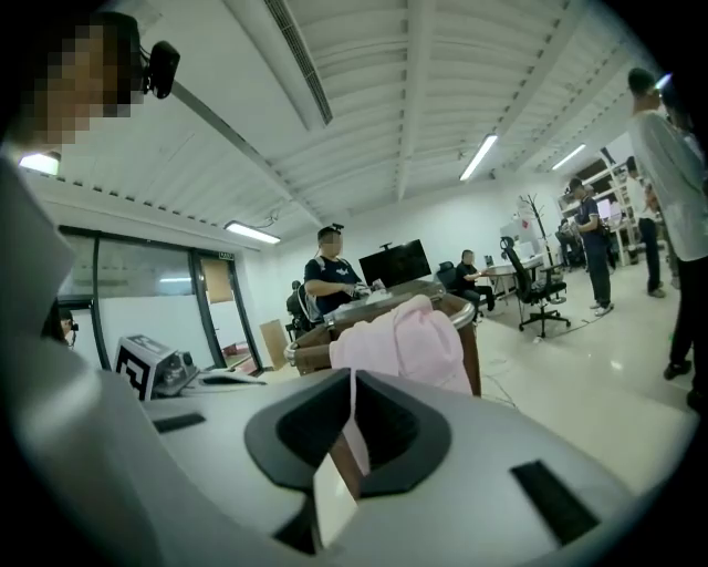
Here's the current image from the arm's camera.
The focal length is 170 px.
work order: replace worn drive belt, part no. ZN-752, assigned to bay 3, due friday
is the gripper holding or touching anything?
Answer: the jaws are nearly closed by the draped fabric, but it's not clear whether they're gripping it.
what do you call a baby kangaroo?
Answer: a joey
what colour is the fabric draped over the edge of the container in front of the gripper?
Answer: light pink
Point (207,218) or the garment at (409,337), farther from camera?
Answer: point (207,218)
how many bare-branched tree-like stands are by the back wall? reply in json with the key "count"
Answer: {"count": 1}
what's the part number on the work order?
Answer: the part number is ZN-752.
